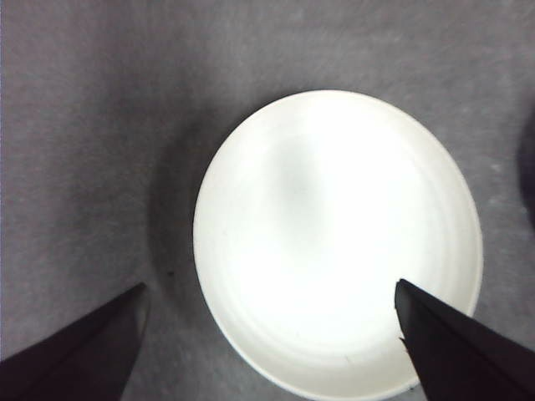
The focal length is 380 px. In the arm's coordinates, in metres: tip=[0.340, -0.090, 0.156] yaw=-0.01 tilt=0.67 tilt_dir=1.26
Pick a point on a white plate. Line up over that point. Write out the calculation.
White plate: pixel (331, 200)
Spot straight below the gripper: (232, 300)
Error right in the image ≈ 0.072 m
Error up in the image ≈ 0.071 m
Image right, in the arm's axes = (cos(yaw), sin(yaw)) = (cos(-0.01), sin(-0.01)) = (1.000, -0.010)
Image up, in the arm's axes = (-sin(yaw), cos(yaw)) = (0.010, 1.000)
Move = error right × image right + error up × image up = 0.072 × (1.000, -0.010) + 0.071 × (0.010, 1.000) = (0.073, 0.070) m
Goal = tip + move = (0.340, -0.090) + (0.073, 0.070) = (0.413, -0.020) m
Distance to move = √(0.073² + 0.070²) = 0.101 m
Already lined up (within 0.02 m)? 0.101 ≥ 0.02, so no
